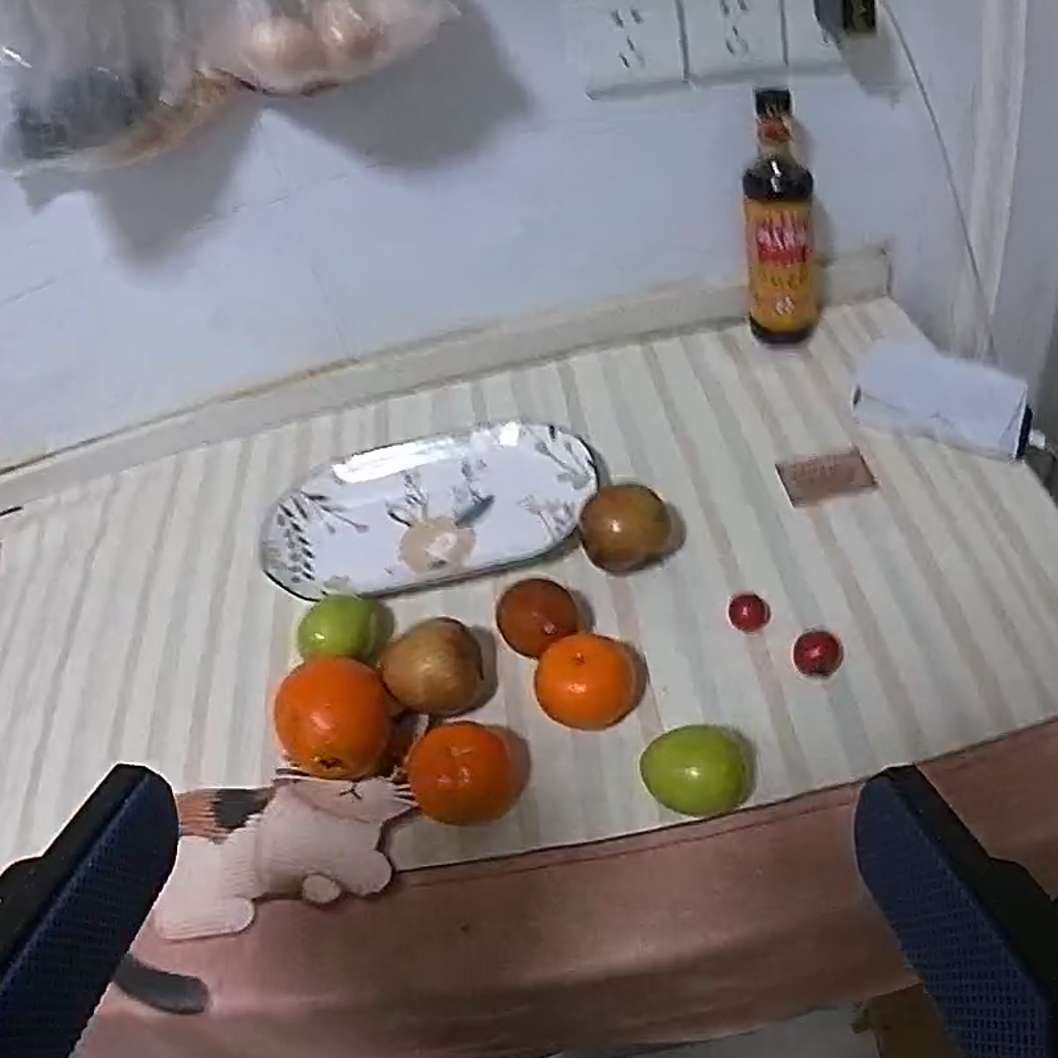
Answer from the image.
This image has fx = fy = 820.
Prompt: To centre the green apple in a zoomed-in view, which direction should the image itself be dragged, left or right?
Response: Left

Prompt: Which would be easier to squeeze onto a nearly full shelf, the green apple or the oval plate at (322,497)?
Response: The green apple

Prompt: If pixels are streamed from the bottom row upward, does the sauce bottle at (783,233) arrive after the green apple?
Response: Yes

